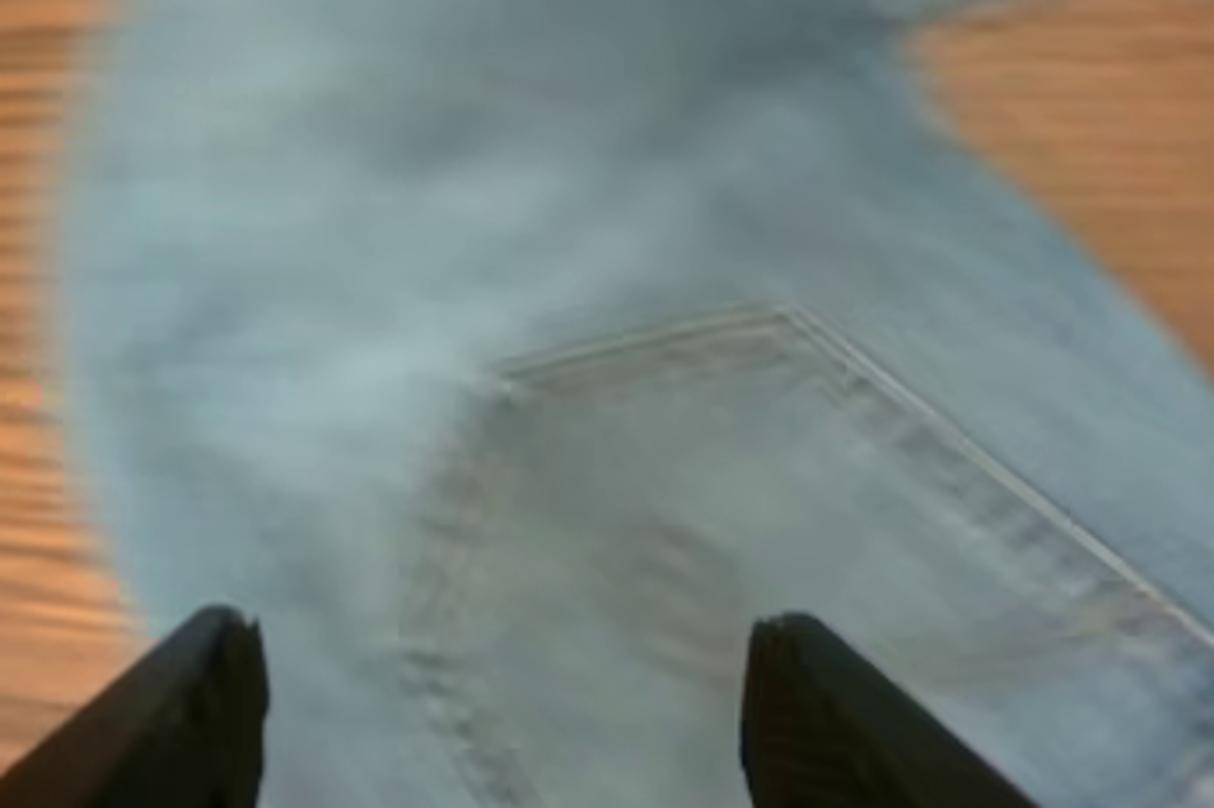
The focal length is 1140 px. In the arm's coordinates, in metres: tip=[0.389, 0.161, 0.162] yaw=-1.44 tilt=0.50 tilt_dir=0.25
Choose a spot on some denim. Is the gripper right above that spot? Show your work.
Denim: pixel (593, 358)
Going straight down, the gripper lands at: (550, 456)
Error right in the picture ≈ 0.009 m
Error up in the picture ≈ 0.023 m
Picture right, in the arm's axes = (cos(yaw), sin(yaw)) = (cos(-1.44), sin(-1.44)) = (0.130, -0.991)
Picture up, in the arm's axes = (-sin(yaw), cos(yaw)) = (0.991, 0.130)
Move = error right × picture right + error up × picture up = 0.009 × (0.130, -0.991) + 0.023 × (0.991, 0.130) = (0.024, -0.006) m
New position = tip + move = (0.389, 0.161) + (0.024, -0.006) = (0.413, 0.155) m
Length of the move = √(0.024² + (-0.006)²) = 0.025 m
Lined up (within 0.02 m)? 0.025 ≥ 0.02, so no
